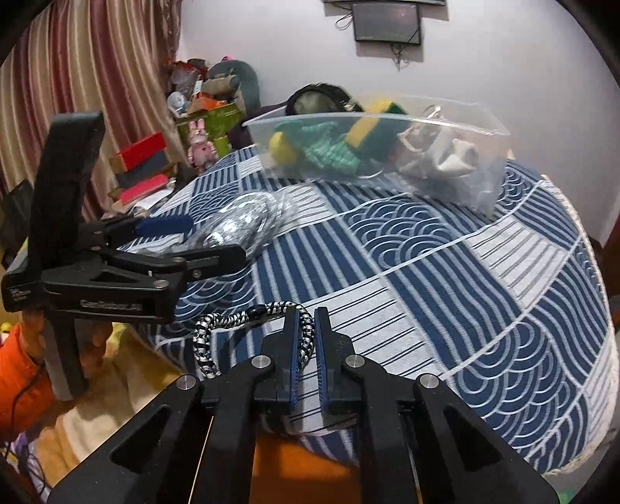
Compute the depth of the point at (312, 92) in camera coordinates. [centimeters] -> Somewhere near 24.1 centimeters.
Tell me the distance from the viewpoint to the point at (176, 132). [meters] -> Estimated at 1.461 meters.
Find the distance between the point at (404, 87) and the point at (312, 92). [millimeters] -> I'd say 1358 millimeters.
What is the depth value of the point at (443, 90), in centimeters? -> Close to 99.3 centimeters.
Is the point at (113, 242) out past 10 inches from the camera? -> No.
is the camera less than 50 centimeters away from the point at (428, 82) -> No.
